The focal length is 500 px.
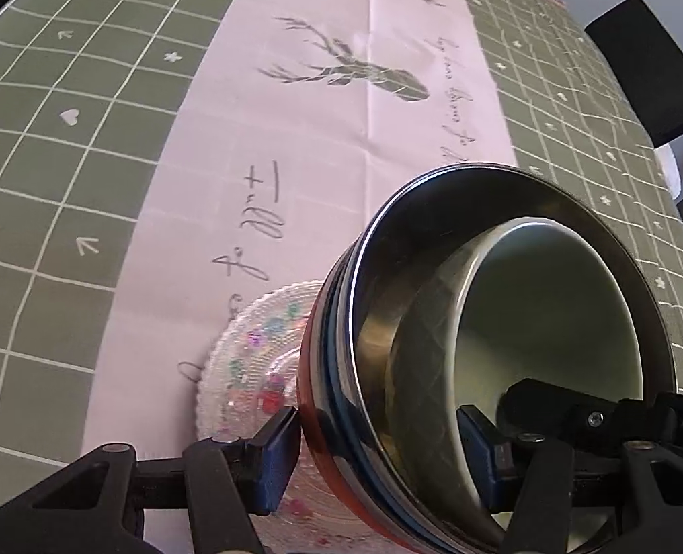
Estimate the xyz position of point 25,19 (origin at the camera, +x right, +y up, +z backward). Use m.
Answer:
(-0.274, 0.221, -0.323)

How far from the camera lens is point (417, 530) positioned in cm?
10.9

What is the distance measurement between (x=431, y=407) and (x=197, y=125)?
28.0cm

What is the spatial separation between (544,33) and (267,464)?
813mm

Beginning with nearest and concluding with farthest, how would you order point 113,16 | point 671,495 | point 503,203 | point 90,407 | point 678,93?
point 671,495 < point 503,203 < point 90,407 < point 113,16 < point 678,93

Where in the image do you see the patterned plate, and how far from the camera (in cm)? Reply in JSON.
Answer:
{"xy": [254, 361], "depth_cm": 23.4}

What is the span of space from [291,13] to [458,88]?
0.18 metres

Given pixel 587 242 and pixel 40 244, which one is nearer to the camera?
pixel 587 242

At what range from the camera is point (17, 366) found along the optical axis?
0.677 feet

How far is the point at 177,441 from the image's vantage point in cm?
21.9

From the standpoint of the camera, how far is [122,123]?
1.001ft

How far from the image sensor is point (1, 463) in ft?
0.59

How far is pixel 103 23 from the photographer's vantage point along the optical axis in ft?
1.15

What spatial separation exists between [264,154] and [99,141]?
114 mm

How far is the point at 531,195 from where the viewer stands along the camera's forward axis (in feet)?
0.52

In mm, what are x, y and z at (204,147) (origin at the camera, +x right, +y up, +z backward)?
(-92, 86, -319)

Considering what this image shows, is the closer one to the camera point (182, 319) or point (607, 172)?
point (182, 319)

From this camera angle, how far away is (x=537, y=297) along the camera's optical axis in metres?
0.17
